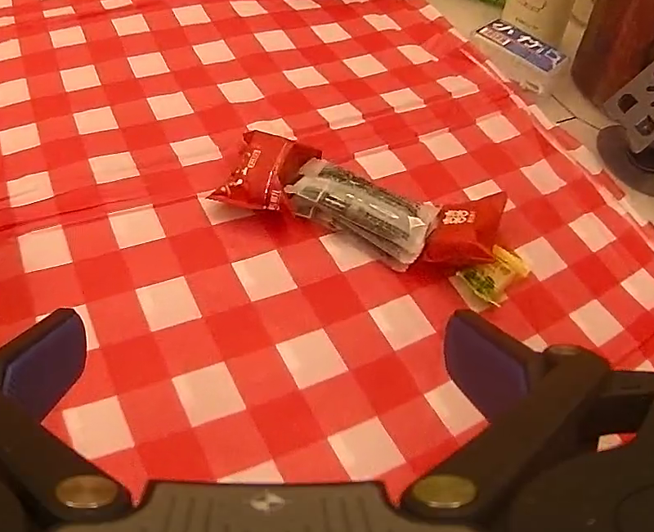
Give me the depth of pixel (x=586, y=385). Answer in centimetres.

About 8.8 centimetres.

How far into the scene is pixel (x=221, y=42), counting from the camera, in centimetres?

About 47.2 centimetres.

Which one's further back, pixel (x=437, y=373) or pixel (x=29, y=444)?

Pixel (x=437, y=373).

Pixel (x=358, y=299) is how far from the camera, in centimetres?

About 33.5 centimetres.

How far does the camera sit from pixel (x=316, y=490), in centimetres?

About 6.6 centimetres.

How far is pixel (x=247, y=14) from where the picture was taken, in centimetres?

About 50.4 centimetres.

